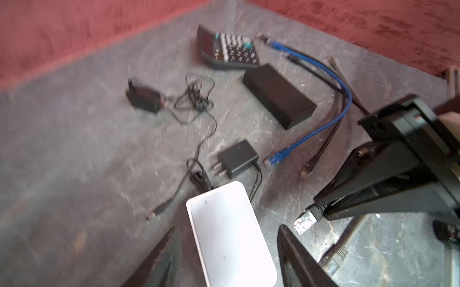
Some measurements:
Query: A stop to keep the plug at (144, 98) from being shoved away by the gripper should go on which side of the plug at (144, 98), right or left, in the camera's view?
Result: left
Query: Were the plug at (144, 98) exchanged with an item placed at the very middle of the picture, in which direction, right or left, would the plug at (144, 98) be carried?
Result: right
